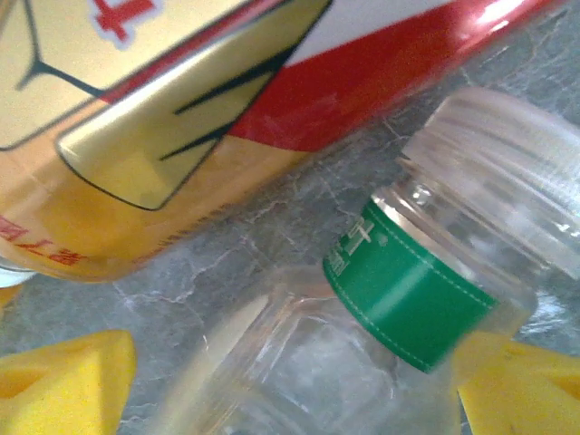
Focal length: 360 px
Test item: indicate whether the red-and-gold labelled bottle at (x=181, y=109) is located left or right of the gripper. left
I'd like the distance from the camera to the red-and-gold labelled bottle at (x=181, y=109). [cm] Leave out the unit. 5.3
